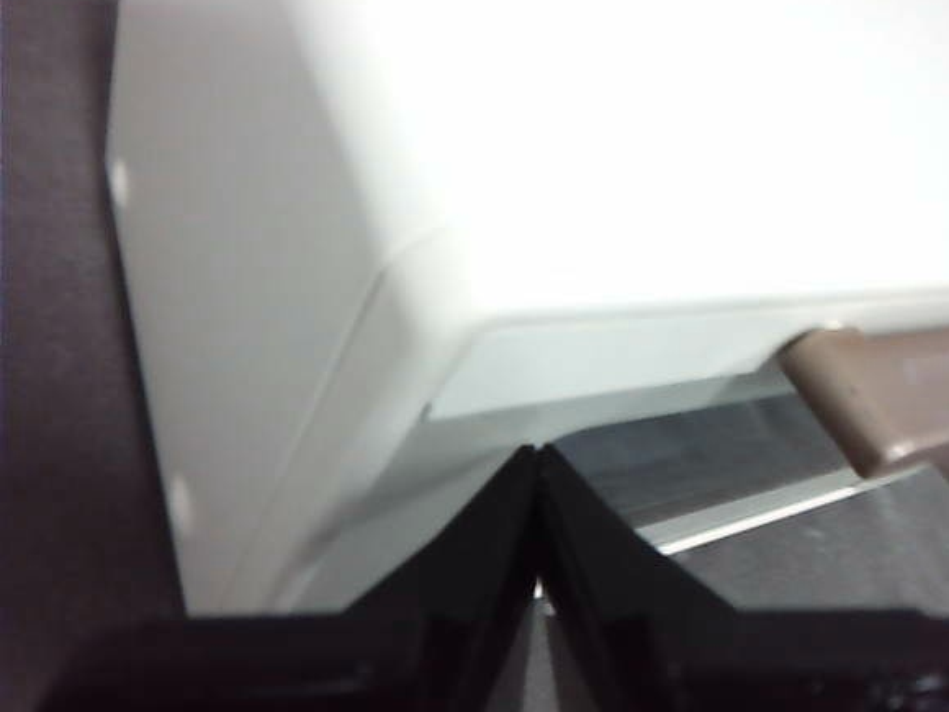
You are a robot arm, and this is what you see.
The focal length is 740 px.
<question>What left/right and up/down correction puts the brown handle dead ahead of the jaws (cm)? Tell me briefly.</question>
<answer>Translate 7.1 cm right and 0.8 cm up.</answer>
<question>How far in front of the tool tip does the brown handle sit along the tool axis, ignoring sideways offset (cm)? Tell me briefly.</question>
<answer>Something like 2.3 cm.</answer>
